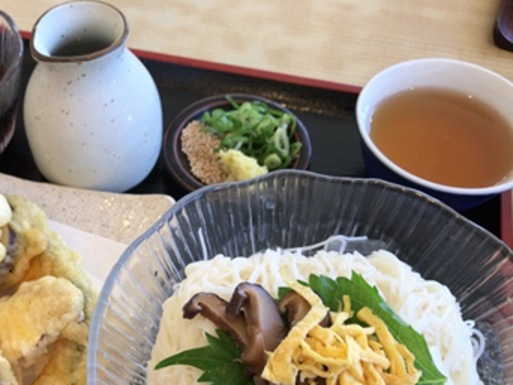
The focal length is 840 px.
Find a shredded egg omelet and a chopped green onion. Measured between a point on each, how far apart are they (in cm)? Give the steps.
Shredded egg omelet: pixel (354, 376), depth ~ 34.3 cm
Chopped green onion: pixel (255, 132), depth ~ 50.8 cm
Offset across the image ~ 13.1 cm
Depth offset = 50.8 - 34.3 = 16.5 cm
Straight-line distance = sqrt(offset across the image**2 + depth offset**2) = sqrt(13.1**2 + 16.5**2) = 21.1 cm
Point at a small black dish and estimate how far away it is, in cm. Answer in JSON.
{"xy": [197, 113], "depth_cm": 53.0}
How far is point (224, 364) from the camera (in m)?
0.37
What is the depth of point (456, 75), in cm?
49.9
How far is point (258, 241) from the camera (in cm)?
44.6
